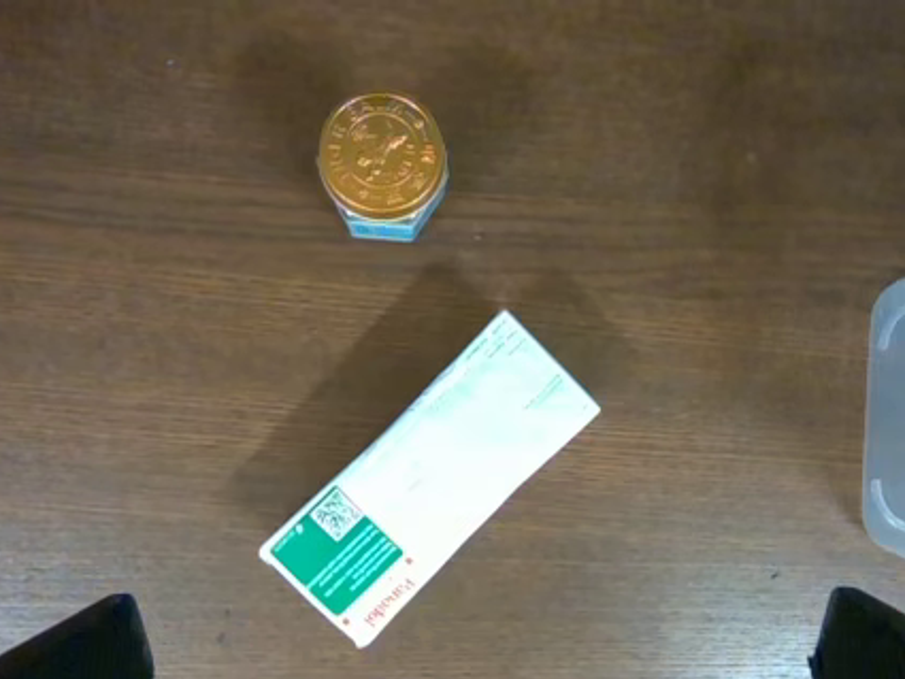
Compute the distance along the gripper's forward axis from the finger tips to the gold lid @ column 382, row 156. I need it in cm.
15.6 centimeters

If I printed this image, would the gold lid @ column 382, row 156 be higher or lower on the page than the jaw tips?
higher

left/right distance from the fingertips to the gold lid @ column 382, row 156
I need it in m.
left by 0.034 meters

